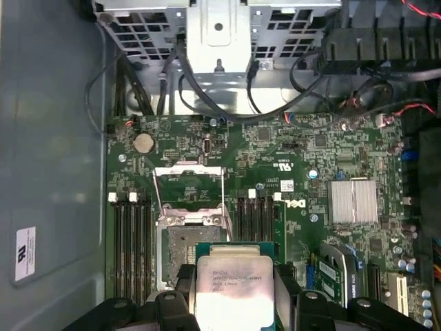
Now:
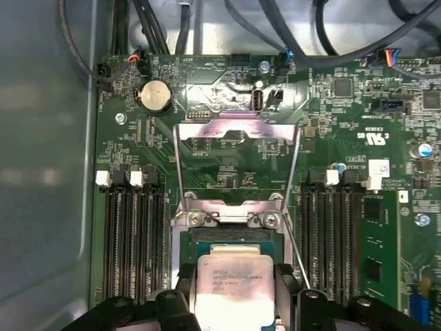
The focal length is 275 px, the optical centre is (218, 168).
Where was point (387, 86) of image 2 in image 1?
[292, 132]
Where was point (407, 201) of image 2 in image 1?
[305, 206]
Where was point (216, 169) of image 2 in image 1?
[183, 189]
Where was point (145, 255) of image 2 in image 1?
[139, 244]
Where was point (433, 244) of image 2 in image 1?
[320, 232]
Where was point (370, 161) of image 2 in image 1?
[281, 181]
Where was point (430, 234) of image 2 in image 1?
[318, 227]
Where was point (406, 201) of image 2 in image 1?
[304, 206]
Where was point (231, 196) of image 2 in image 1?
[192, 206]
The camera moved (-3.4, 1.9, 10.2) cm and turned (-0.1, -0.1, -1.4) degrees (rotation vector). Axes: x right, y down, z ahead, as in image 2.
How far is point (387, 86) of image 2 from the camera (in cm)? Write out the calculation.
In image 1: (292, 132)
Lens distortion: small
With the camera's turn undone = (292, 132) rotated by (0.1, 0.1, 1.4) degrees = (293, 133)
Parallax in x = 293 − 387 = -94 px
Pixels from centre = 293 − 218 = 75 px
Depth = (focal length × move right − pixels from centre × move ahead) / parallax = (275 × (-3.4) − 75 × 10.2) / (-94) = (-935 − 765) / (-94) = -1700 / (-94) = 18.1 cm
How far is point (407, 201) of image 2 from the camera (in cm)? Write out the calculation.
In image 1: (305, 206)
Lens distortion: small
With the camera's turn undone = (305, 206) rotated by (0.1, 0.1, 1.4) degrees = (305, 208)
Parallax in x = 305 − 407 = -102 px
Pixels from centre = 305 − 218 = 87 px
Depth = (focal length × move right − pixels from centre × move ahead) / parallax = (275 × (-3.4) − 87 × 10.2) / (-102) = (-935 − 887.4) / (-102) = -1822.4 / (-102) = 17.9 cm
